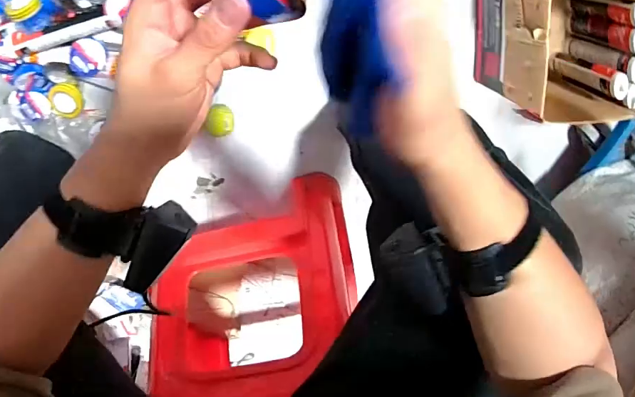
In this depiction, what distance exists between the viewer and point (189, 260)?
2.267ft

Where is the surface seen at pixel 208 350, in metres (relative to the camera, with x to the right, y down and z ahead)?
(-0.260, 0.389, 1.049)

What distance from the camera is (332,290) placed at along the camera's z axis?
0.686 meters

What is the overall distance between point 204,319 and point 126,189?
2.812ft

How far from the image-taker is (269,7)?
0.209 metres

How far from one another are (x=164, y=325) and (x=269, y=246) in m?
0.215

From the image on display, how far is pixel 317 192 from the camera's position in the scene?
0.884 metres

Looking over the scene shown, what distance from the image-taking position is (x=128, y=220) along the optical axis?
27.3 cm

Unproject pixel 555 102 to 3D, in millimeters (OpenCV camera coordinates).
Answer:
(441, -156, 696)

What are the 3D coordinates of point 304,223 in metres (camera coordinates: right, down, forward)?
(-0.022, 0.045, 0.788)

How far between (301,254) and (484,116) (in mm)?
512

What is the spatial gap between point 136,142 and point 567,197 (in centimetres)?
91.9

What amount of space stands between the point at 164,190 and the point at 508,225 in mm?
762

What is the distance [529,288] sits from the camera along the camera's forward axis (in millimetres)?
261

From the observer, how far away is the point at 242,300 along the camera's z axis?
3.401ft

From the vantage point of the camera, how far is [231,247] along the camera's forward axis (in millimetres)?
717

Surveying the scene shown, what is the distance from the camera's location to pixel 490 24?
76.0 centimetres
